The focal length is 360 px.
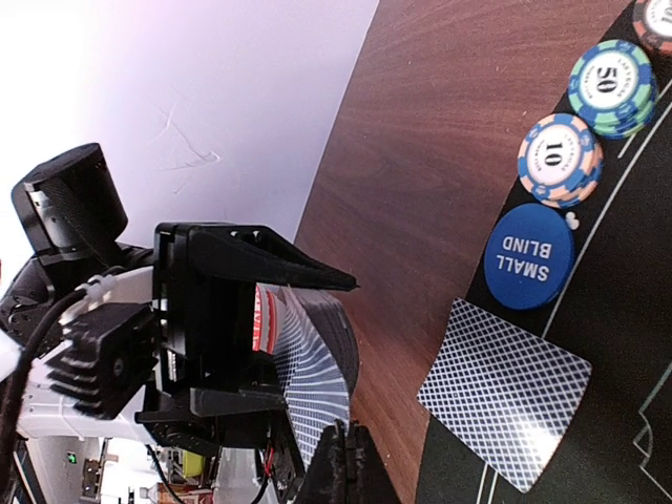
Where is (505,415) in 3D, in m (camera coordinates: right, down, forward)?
(0.072, 0.073, 0.134)

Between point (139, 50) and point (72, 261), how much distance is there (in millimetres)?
341

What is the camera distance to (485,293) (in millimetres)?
164

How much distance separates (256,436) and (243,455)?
0.624 ft

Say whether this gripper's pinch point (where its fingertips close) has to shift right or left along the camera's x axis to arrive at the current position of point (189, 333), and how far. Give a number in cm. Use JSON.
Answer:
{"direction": "left", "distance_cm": 8.0}

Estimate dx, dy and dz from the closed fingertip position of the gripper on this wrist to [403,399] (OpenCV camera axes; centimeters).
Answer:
(3.7, 3.8, 11.3)

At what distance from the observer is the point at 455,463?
151 mm

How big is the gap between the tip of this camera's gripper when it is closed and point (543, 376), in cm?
8.5

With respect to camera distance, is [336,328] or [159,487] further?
[159,487]

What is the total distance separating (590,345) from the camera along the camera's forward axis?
0.356 feet

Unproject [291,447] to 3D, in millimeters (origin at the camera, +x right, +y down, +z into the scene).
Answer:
(-50, 199, 318)

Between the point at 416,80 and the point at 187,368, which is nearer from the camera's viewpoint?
the point at 187,368

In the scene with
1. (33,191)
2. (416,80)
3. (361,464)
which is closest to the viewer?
(361,464)

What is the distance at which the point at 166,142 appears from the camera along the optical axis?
44.0 centimetres

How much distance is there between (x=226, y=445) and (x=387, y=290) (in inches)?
10.31

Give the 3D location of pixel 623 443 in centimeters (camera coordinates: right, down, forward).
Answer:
(9.8, 6.8, 8.4)

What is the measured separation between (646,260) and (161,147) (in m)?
0.52

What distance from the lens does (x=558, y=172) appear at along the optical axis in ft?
0.42

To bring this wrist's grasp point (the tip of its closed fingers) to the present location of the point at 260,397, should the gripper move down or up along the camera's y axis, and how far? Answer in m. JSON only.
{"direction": "down", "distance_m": 0.020}

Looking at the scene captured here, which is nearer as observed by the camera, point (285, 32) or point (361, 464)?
point (361, 464)

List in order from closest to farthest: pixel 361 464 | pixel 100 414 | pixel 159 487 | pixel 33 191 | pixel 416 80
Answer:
pixel 361 464 → pixel 100 414 → pixel 33 191 → pixel 416 80 → pixel 159 487

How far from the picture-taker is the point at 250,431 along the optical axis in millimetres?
350

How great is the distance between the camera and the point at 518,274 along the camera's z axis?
14.5cm

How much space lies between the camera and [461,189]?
200 millimetres

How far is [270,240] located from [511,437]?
16.1 cm

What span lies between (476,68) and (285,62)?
1.055ft

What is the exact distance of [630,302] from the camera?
0.10m
